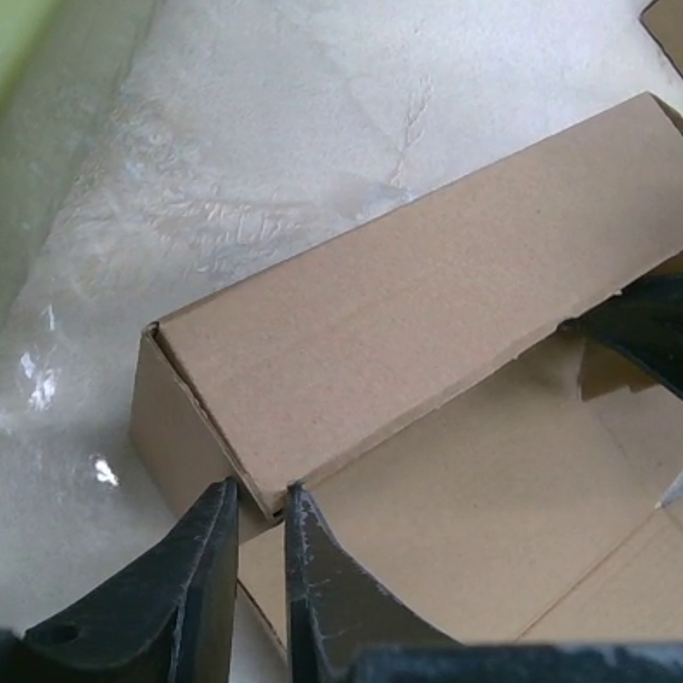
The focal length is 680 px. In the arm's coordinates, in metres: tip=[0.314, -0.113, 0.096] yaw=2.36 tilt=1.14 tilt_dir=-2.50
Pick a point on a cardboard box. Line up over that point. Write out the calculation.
Cardboard box: at (393, 370)
Going straight down, the gripper lands at: (261, 500)
Error right in the image: about 0.028 m
Error up in the image: about 0.029 m
Image right, in the arm's axes = (cos(yaw), sin(yaw)) = (cos(2.36), sin(2.36)) = (-0.710, 0.704)
Image up, in the arm's axes = (-sin(yaw), cos(yaw)) = (-0.704, -0.710)
Move = error right * image right + error up * image up = 0.028 * (-0.710, 0.704) + 0.029 * (-0.704, -0.710) = (-0.040, -0.001) m
New position = tip + move = (0.314, -0.113) + (-0.040, -0.001) = (0.274, -0.114) m
Distance to move = sqrt((-0.040)^2 + (-0.001)^2) = 0.040 m
Lined up already (within 0.02 m)? 0.040 >= 0.02, so no
